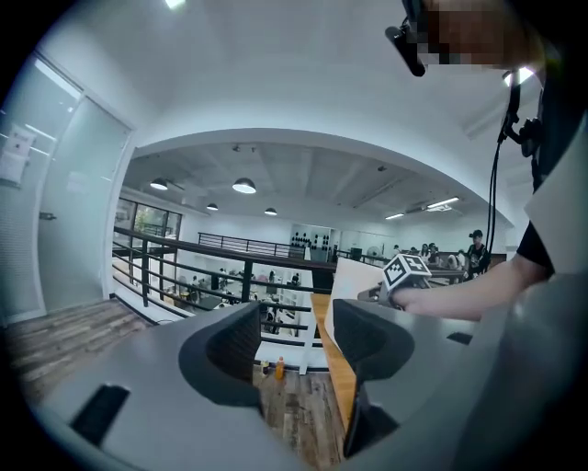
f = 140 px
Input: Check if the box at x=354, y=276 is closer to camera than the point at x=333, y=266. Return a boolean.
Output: true
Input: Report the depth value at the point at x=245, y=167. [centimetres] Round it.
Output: Roughly 432 cm.
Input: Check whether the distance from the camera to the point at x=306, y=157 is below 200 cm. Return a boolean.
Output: false
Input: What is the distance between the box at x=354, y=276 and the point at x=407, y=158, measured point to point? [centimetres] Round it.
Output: I get 150 cm.
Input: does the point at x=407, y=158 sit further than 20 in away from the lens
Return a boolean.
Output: true
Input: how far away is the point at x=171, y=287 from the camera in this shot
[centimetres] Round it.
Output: Roughly 538 cm from the viewpoint.
